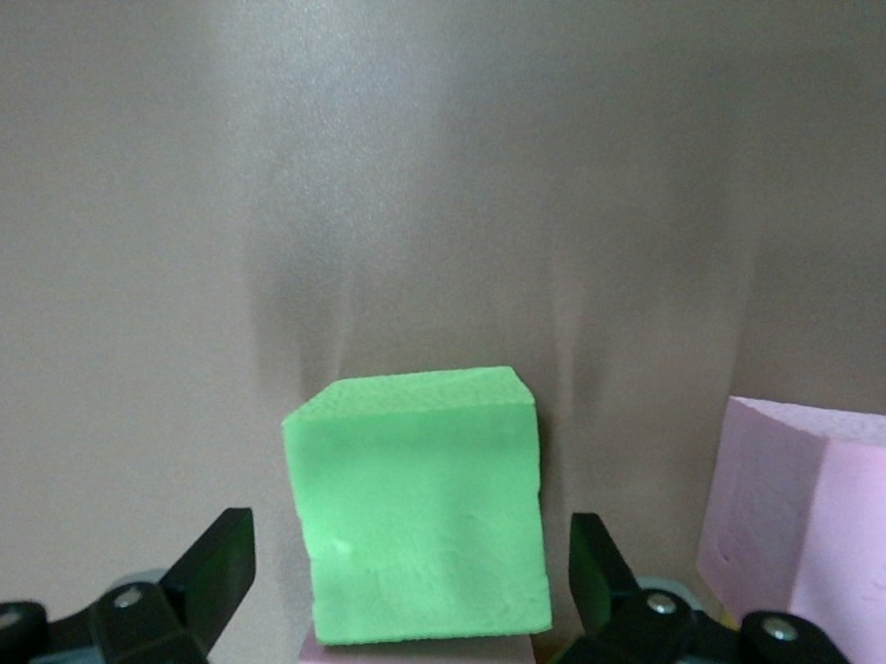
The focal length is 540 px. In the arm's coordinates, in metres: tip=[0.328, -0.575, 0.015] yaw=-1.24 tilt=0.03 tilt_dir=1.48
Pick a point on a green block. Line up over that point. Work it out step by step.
Green block: at (422, 505)
Going straight down, the gripper lands at: (413, 540)
Error right in the image ≈ 0.007 m
Error up in the image ≈ 0.025 m
Image right, in the arm's axes = (cos(yaw), sin(yaw)) = (cos(-1.24), sin(-1.24)) = (0.325, -0.946)
Image up, in the arm's axes = (-sin(yaw), cos(yaw)) = (0.946, 0.325)
Move = error right · image right + error up · image up = 0.007 · (0.325, -0.946) + 0.025 · (0.946, 0.325) = (0.026, 0.002) m
New position = tip + move = (0.328, -0.575) + (0.026, 0.002) = (0.354, -0.573) m
Length of the move = √(0.026² + 0.002²) = 0.026 m
Lined up before the move (within 0.02 m)? 0.026 ≥ 0.02, so no
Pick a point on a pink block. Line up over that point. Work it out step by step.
Pink block: at (803, 526)
Going straight down, the gripper lands at: (413, 540)
Error right in the image ≈ 0.099 m
Error up in the image ≈ 0.017 m
Image right, in the arm's axes = (cos(yaw), sin(yaw)) = (cos(-1.24), sin(-1.24)) = (0.325, -0.946)
Image up, in the arm's axes = (-sin(yaw), cos(yaw)) = (0.946, 0.325)
Move = error right · image right + error up · image up = 0.099 · (0.325, -0.946) + 0.017 · (0.946, 0.325) = (0.048, -0.088) m
New position = tip + move = (0.328, -0.575) + (0.048, -0.088) = (0.376, -0.663) m
Length of the move = √(0.048² + (-0.088)²) = 0.100 m
Lined up before the move (within 0.02 m)? 0.100 ≥ 0.02, so no
